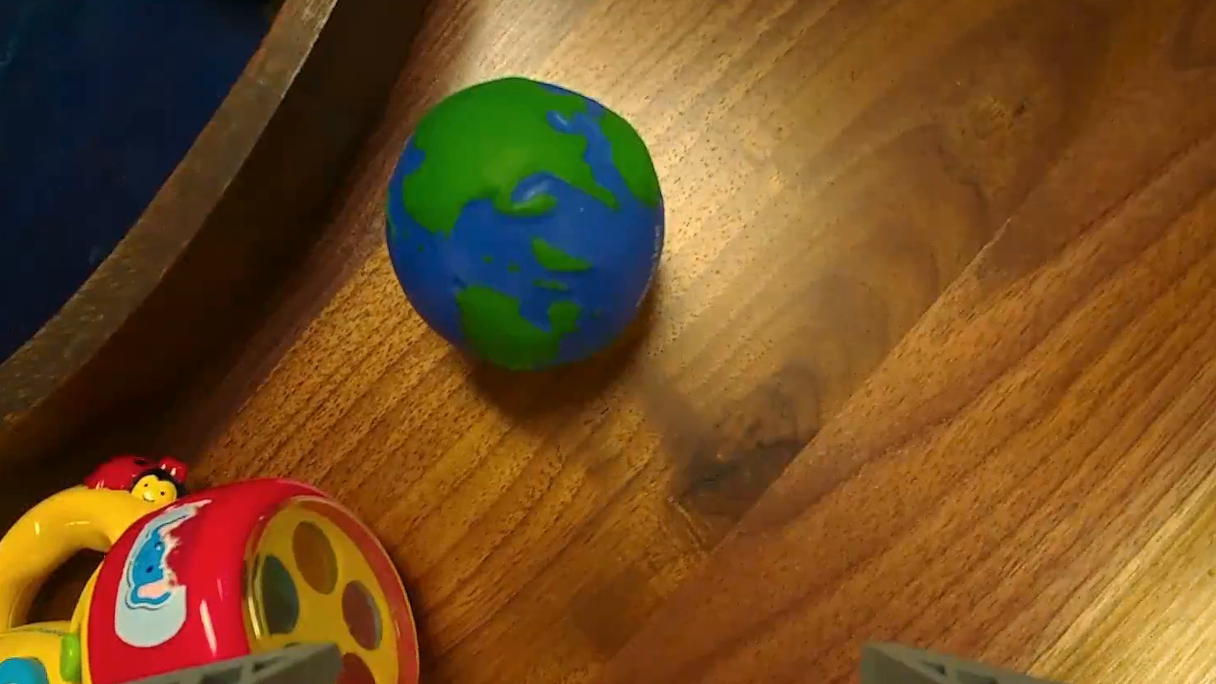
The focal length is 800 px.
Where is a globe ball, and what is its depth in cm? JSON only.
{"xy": [528, 222], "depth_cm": 15.5}
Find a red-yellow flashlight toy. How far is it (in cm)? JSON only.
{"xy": [228, 622], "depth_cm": 14.7}
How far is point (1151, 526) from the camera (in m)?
0.202
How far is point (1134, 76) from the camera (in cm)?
20.4
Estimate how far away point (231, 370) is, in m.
0.226
